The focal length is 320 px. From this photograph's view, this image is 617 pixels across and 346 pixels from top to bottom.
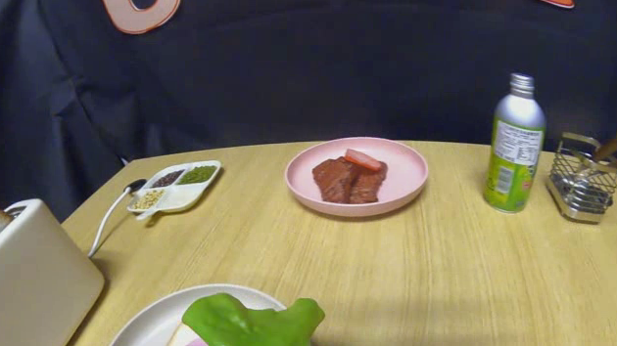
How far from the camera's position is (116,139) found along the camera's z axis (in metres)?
0.935

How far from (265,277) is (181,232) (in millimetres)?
177

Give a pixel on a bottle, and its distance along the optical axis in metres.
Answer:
[514, 145], 0.297 metres

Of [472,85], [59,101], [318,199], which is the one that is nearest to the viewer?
[318,199]

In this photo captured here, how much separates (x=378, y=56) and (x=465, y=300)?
1.686ft

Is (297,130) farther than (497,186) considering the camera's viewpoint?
Yes

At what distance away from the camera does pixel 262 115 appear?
75.7cm

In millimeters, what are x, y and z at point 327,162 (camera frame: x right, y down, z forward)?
(29, -19, 485)

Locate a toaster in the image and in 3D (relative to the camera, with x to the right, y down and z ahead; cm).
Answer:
[12,299], at (-29.4, 11.7, 19.1)

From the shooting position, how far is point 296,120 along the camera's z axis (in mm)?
733

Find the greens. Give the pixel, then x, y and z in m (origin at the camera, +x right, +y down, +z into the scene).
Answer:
(263, 341), at (-0.020, 0.090, 0.131)

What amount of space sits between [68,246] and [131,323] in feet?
0.456

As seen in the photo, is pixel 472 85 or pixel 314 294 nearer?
pixel 314 294

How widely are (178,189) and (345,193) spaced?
0.962ft

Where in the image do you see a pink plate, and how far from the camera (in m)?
[404,173], 0.454 m

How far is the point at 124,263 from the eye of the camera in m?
0.387

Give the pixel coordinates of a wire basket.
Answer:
(582, 178)

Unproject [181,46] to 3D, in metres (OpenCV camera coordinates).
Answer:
(-0.293, -0.384, 0.704)

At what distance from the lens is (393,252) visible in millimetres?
323

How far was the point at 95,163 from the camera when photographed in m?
0.900

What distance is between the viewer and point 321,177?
0.454 m

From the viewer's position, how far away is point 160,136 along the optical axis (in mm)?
940
